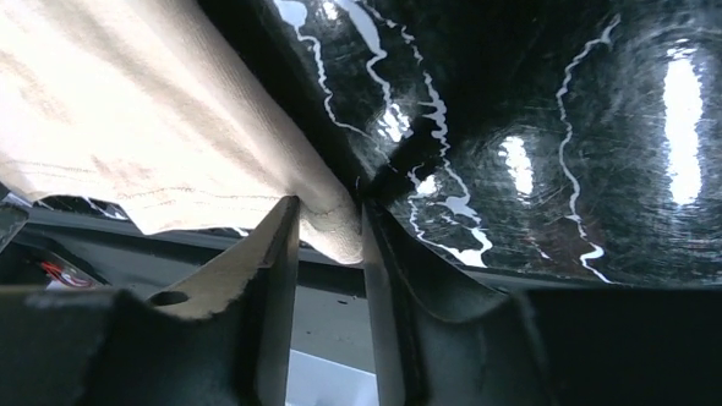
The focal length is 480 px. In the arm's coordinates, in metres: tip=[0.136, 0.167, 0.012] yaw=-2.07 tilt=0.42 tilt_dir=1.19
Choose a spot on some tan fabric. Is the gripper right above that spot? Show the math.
Tan fabric: pixel (89, 83)
Going straight down, the gripper lands at: (329, 209)
Offset right in the picture ≈ -0.081 m
Offset up in the picture ≈ 0.024 m
Picture right, in the arm's axes = (cos(yaw), sin(yaw)) = (cos(-2.07), sin(-2.07)) = (-0.479, -0.878)
Picture up, in the arm's axes = (-sin(yaw), cos(yaw)) = (0.878, -0.479)
Move = offset right · picture right + offset up · picture up = -0.081 · (-0.479, -0.878) + 0.024 · (0.878, -0.479) = (0.060, 0.060) m
Target = tip + move = (0.136, 0.167) + (0.060, 0.060) = (0.196, 0.227) m
Length of the move = √(0.060² + 0.060²) = 0.085 m
Lined up (within 0.02 m)? 0.085 ≥ 0.02, so no
